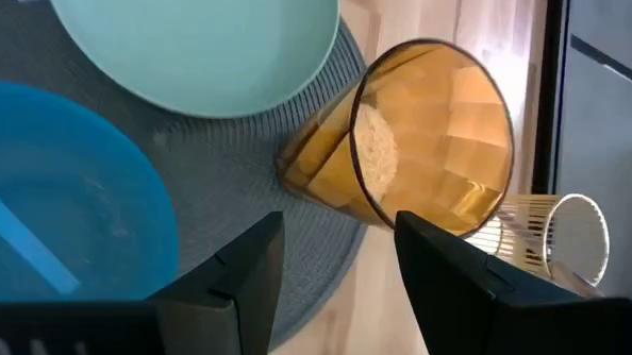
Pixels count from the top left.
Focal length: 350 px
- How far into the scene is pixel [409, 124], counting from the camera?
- Approx. 20.1 centimetres.
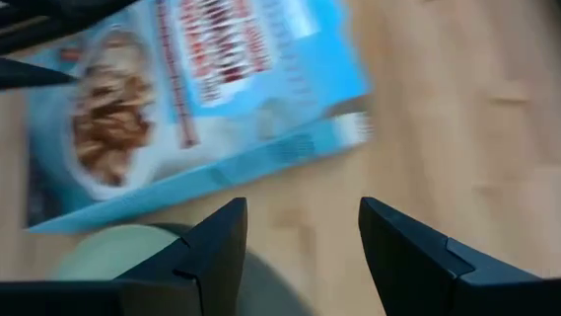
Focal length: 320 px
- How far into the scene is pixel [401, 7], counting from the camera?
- Approx. 33.5 centimetres.
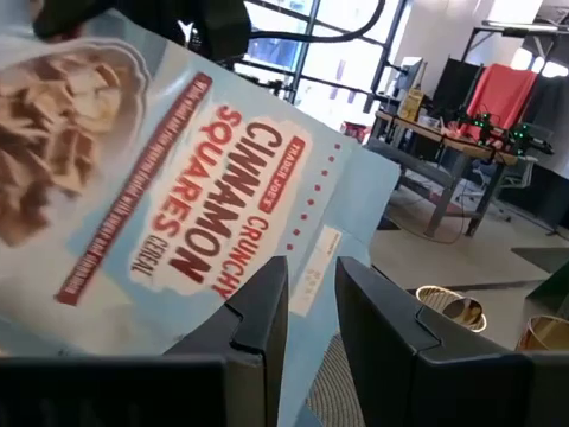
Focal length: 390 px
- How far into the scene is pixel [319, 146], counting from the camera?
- Approx. 26.3 centimetres.
